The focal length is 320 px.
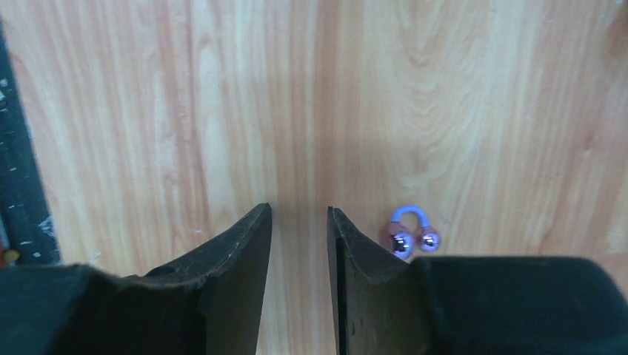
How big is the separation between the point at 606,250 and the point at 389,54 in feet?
0.57

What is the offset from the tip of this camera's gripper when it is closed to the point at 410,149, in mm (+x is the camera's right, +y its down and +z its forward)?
(53, -31, 2)

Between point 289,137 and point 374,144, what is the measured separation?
39mm

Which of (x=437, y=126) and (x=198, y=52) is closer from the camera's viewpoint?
(x=198, y=52)

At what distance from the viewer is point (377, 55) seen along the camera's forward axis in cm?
13.7

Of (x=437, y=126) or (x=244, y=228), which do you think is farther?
(x=437, y=126)

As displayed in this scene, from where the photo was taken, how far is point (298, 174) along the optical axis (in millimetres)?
149

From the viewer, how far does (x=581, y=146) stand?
0.16 m

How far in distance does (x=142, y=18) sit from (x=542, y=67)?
0.18 meters

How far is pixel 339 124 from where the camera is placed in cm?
14.4

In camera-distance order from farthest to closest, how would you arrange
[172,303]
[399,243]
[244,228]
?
[399,243]
[244,228]
[172,303]

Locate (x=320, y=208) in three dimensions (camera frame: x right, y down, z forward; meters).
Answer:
(0.005, 0.016, 0.155)

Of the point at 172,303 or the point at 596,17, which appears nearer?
the point at 172,303

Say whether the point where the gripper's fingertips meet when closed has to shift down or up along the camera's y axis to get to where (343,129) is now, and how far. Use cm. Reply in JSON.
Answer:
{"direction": "up", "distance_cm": 3.9}

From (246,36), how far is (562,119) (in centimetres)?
15.6

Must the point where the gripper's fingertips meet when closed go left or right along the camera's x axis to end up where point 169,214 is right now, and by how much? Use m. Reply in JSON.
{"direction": "left", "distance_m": 0.060}

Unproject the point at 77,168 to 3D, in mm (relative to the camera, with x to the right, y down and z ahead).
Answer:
(-102, -3, 137)

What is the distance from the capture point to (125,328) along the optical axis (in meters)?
0.04

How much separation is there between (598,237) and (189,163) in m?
0.22

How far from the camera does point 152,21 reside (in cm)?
12.4

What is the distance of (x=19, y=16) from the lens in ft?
0.39

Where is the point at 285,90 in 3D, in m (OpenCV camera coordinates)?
(-0.011, -0.037, 0.137)

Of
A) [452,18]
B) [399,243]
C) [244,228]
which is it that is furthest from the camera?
[399,243]

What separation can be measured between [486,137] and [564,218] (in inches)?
2.80

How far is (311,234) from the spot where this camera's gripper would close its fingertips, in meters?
0.02

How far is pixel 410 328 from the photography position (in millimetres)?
39

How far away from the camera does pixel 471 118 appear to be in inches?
5.91
